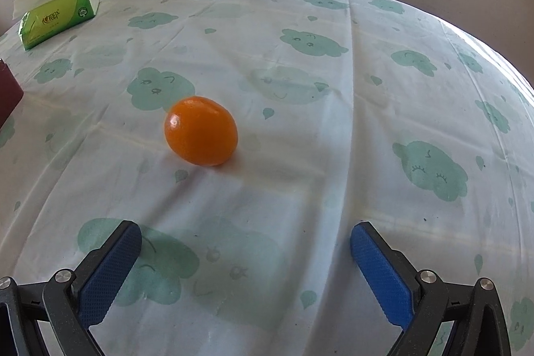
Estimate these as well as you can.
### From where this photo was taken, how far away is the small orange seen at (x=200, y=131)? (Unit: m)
Roughly 0.117 m.

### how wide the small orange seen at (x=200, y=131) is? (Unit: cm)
Roughly 3.9 cm.

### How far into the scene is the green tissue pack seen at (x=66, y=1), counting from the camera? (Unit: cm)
Roughly 23.9 cm.

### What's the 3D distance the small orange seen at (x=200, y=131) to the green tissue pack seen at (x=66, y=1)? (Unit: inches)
Roughly 13.5 in.

